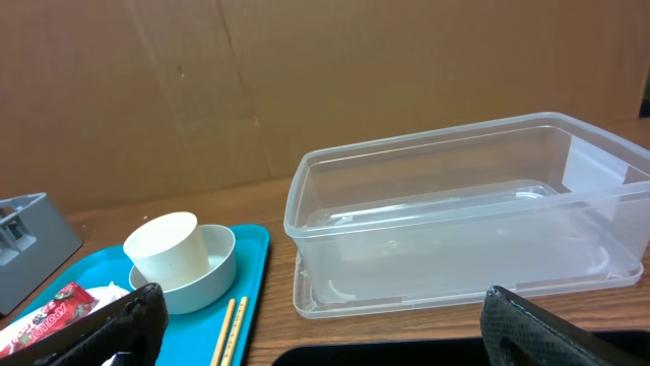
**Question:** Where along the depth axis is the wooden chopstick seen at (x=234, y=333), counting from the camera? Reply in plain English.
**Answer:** The wooden chopstick seen at (x=234, y=333) has a depth from the camera of 313 millimetres.

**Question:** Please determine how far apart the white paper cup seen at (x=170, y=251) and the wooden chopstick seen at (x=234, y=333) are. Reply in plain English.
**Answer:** distance from the white paper cup seen at (x=170, y=251) to the wooden chopstick seen at (x=234, y=333) is roughly 100 millimetres

